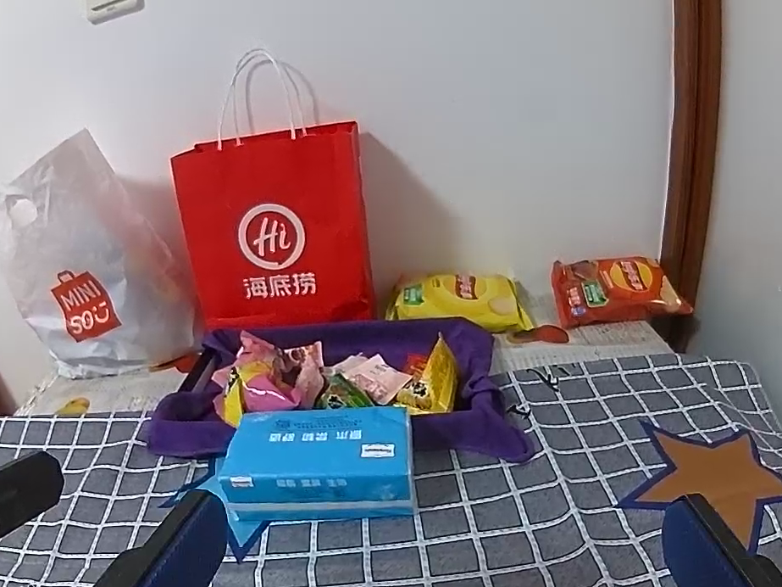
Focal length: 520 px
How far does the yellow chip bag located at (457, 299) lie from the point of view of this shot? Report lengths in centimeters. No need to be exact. 69 centimeters
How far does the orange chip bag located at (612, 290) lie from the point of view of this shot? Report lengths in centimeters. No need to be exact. 71 centimeters
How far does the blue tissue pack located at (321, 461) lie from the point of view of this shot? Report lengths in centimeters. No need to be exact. 39 centimeters
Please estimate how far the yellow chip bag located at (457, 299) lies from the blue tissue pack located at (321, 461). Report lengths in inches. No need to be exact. 14 inches
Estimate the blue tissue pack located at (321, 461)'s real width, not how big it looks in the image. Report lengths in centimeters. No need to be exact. 9 centimeters
